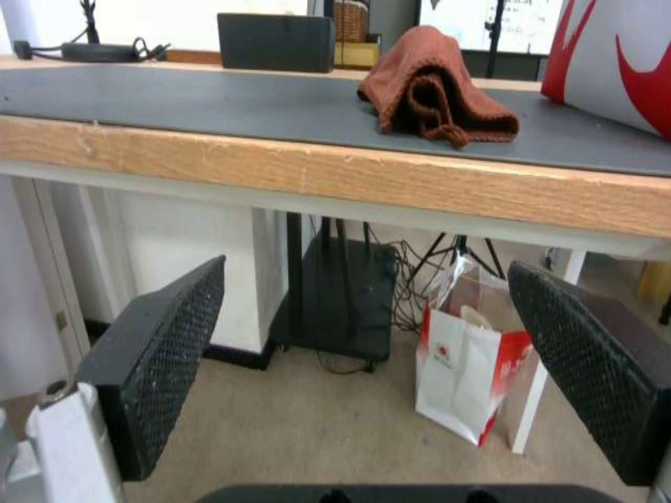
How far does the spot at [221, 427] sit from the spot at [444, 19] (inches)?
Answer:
87.0 inches
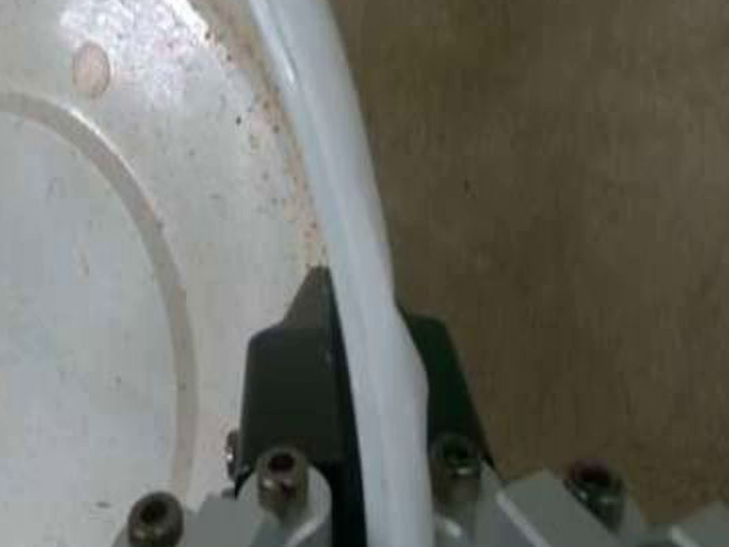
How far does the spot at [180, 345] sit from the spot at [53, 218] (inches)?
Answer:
1.7 inches
